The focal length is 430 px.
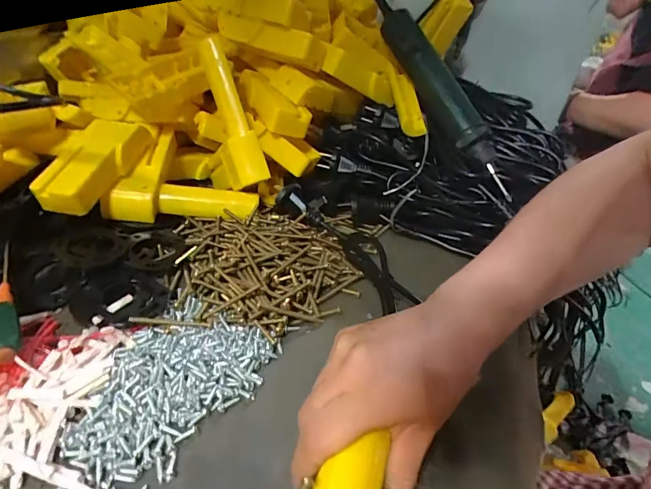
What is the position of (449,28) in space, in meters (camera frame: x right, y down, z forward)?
(0.155, -0.269, 0.531)

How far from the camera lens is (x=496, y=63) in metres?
0.747

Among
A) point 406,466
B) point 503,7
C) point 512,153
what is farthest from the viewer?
point 503,7

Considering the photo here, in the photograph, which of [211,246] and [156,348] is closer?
[156,348]

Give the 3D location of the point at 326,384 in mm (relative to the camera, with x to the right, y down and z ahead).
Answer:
(1, 76, 232)

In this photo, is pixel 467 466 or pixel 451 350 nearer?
pixel 451 350

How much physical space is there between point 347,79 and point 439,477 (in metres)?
0.430

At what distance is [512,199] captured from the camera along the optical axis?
17.95 inches

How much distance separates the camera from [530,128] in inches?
20.76

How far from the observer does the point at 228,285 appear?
13.35 inches

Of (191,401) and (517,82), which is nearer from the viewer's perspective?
(191,401)

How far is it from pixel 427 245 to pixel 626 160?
0.195 m

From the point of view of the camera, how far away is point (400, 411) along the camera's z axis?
0.697ft

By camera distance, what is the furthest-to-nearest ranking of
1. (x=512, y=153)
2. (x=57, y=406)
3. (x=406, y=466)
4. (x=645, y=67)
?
(x=645, y=67)
(x=512, y=153)
(x=57, y=406)
(x=406, y=466)

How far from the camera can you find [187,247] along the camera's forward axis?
39.3 cm

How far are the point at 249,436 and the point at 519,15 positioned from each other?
75.0 cm

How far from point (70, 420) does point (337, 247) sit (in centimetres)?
24.7

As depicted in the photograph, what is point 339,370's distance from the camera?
0.749ft

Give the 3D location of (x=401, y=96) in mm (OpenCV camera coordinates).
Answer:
(90, -175, 505)

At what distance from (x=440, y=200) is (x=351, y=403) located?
29.4 centimetres

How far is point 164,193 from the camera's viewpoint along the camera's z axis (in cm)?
42.0

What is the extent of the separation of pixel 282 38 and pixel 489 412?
388mm

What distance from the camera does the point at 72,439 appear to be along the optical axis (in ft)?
0.784
